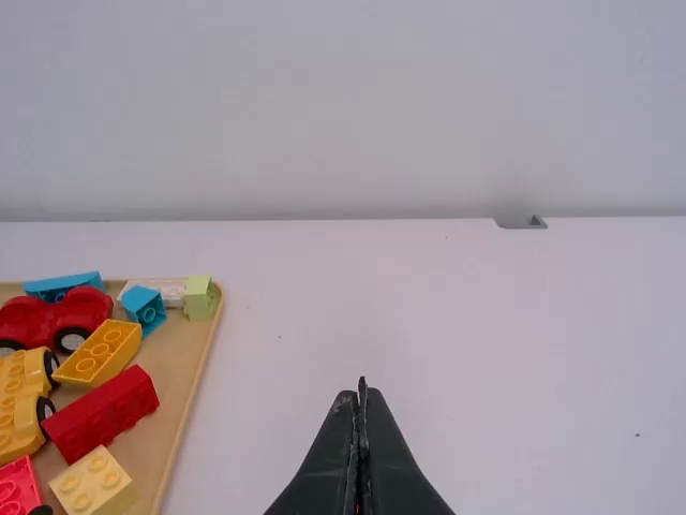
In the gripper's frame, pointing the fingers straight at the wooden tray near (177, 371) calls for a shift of 14.3cm left and 15.7cm down.
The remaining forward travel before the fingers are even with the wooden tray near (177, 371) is 19.4cm.
